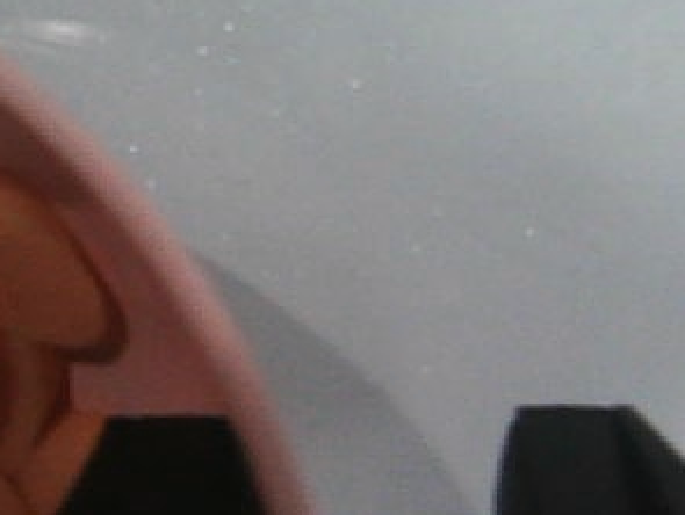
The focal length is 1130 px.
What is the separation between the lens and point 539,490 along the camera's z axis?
0.105 meters

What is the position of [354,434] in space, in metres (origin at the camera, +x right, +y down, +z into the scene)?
(0.002, 0.024, 0.156)

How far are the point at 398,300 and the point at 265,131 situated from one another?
0.096ft

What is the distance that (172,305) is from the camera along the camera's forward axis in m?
0.151

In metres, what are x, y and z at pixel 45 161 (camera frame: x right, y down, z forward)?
(-0.037, -0.012, 0.142)

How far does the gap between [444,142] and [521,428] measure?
1.93 inches

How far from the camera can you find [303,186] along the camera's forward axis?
0.154 meters

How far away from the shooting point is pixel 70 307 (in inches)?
5.71

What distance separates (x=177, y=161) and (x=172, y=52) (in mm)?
15

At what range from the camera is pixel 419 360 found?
0.506 ft

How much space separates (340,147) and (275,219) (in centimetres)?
1.3

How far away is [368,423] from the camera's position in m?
0.155

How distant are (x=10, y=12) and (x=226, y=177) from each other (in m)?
0.038

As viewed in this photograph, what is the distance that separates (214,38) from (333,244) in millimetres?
33

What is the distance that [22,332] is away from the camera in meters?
0.148

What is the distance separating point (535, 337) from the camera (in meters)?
0.152

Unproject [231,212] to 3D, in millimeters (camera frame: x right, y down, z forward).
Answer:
(-15, -6, 155)

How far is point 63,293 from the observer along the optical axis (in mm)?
145

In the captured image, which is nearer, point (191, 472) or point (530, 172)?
point (191, 472)

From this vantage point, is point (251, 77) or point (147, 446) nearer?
point (147, 446)
